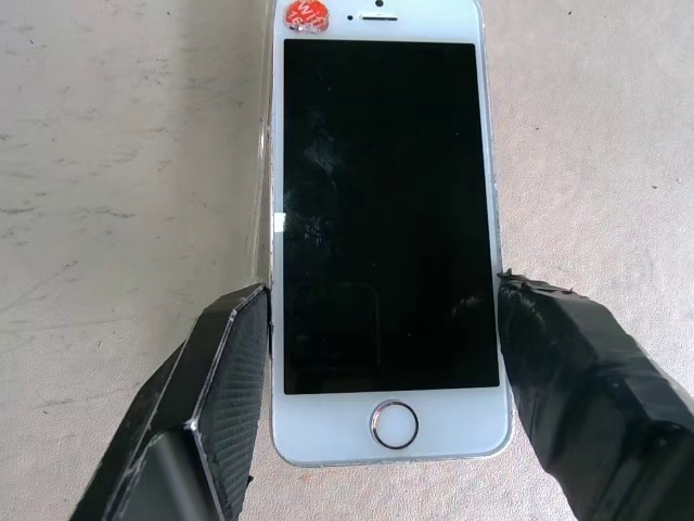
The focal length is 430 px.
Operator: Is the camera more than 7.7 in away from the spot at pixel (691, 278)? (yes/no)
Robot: No.
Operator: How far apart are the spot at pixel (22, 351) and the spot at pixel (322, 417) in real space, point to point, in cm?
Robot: 7.6 cm.
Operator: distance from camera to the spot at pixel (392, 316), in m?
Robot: 0.096 m.
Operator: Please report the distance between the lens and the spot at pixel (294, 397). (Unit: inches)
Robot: 3.7 in.
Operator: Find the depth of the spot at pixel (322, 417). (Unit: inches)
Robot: 3.7 in.
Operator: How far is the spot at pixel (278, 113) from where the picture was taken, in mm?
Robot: 107 mm.
